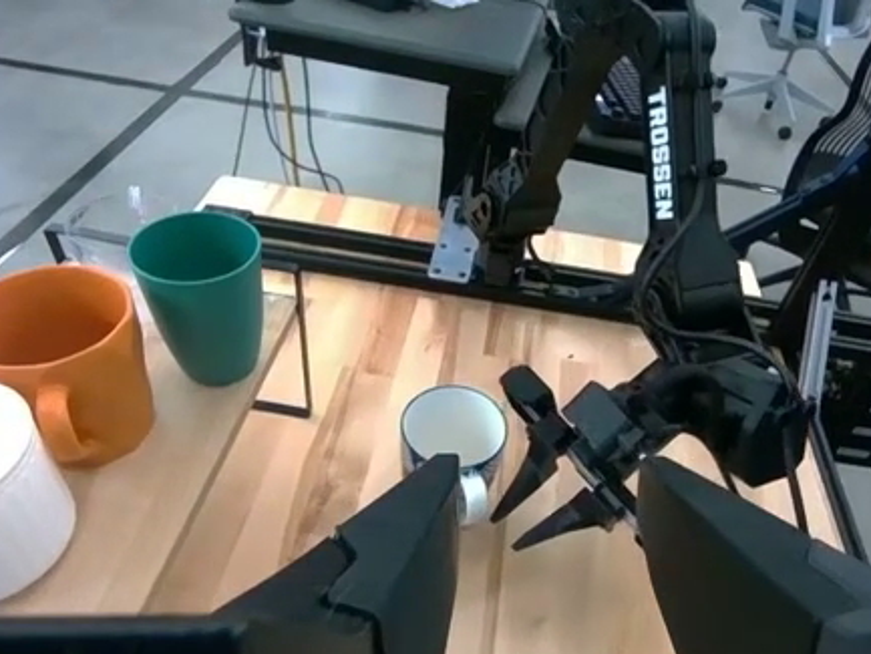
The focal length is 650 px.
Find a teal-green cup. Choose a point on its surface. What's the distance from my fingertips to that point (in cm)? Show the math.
Where the fingertips would meet: pixel (552, 483), depth ≈ 11.0 cm
Teal-green cup: pixel (194, 250), depth ≈ 44.8 cm
Forward = object depth − fingertip depth = 44.8 − 11.0 = 33.8 cm
Right of the fingertips ≈ -21.6 cm
Down from the fingertips ≈ -10.1 cm
Straight-line distance = √(forward² + right² + down²) = √(33.8² + (-21.6)² + (-10.1)²) = 41.4 cm
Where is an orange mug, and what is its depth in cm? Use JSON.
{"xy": [47, 331], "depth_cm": 39.2}
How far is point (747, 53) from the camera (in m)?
3.668
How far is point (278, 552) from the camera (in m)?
0.534
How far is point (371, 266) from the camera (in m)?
0.800
